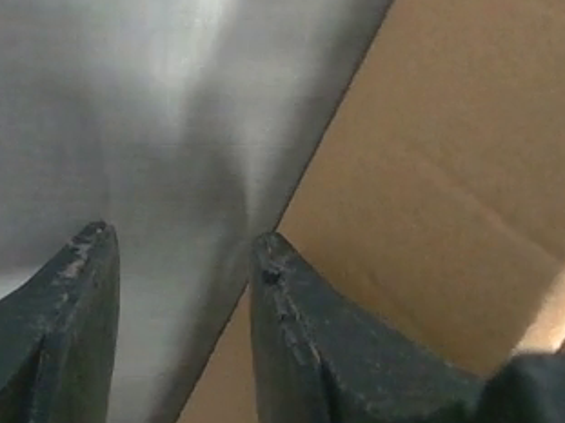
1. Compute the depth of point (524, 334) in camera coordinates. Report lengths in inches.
4.7
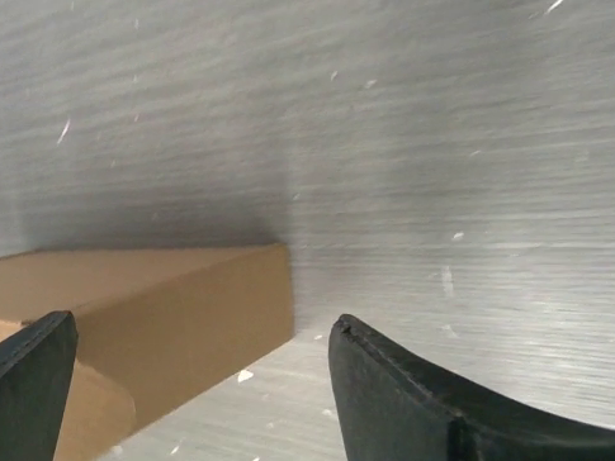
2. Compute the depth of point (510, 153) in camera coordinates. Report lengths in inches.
10.9
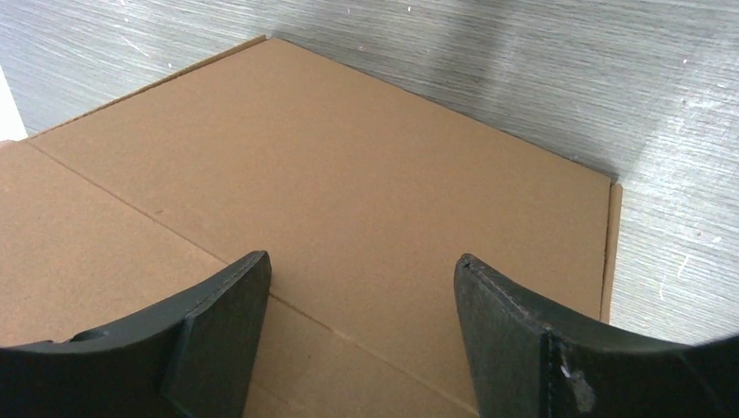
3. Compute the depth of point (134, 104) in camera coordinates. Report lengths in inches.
8.5
